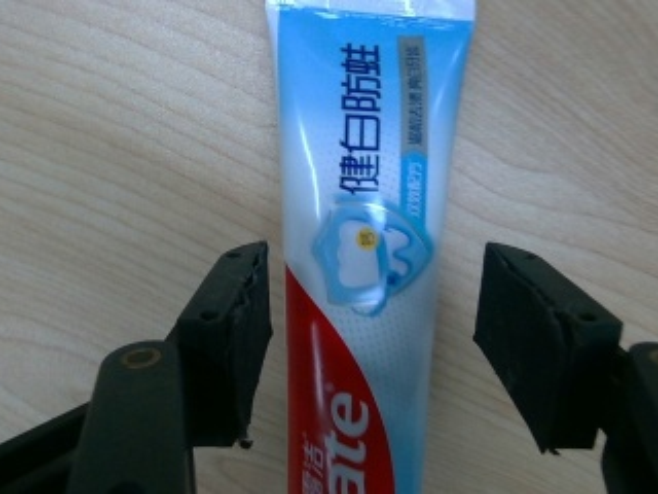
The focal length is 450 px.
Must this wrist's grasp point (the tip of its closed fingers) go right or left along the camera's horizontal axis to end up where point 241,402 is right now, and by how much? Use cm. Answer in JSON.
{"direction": "left", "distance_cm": 2.6}

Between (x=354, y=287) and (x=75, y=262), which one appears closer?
(x=354, y=287)

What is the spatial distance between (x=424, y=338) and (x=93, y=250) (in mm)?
103

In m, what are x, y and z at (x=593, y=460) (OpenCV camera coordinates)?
(0.090, 0.073, 0.150)

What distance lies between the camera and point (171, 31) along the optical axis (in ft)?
0.43

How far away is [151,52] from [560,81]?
4.87 inches

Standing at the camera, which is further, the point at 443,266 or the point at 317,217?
the point at 443,266

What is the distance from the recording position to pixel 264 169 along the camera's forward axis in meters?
0.14

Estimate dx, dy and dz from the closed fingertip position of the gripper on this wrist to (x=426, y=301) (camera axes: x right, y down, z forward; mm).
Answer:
(15, 8, 6)

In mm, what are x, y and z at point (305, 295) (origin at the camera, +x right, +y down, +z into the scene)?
(-6, 12, 116)

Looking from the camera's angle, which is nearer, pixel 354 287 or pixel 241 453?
pixel 354 287

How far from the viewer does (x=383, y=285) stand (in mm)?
114

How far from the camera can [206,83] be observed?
0.13 meters

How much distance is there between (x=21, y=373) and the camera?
143mm

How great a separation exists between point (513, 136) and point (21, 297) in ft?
0.53

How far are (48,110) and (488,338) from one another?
138 millimetres

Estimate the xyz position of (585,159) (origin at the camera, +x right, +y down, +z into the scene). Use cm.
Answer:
(8.0, -2.7, 13.8)

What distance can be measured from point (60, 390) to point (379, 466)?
104mm

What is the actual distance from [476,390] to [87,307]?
128mm

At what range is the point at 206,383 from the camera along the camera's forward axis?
7.3 cm

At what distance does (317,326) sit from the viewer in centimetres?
11.4

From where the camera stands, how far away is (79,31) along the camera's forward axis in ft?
0.43

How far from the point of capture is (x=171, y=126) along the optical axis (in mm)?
135

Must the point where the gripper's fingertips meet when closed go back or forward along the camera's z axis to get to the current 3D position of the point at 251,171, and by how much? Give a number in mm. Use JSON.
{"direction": "forward", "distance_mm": 25}

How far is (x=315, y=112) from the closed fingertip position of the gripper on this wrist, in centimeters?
4.4
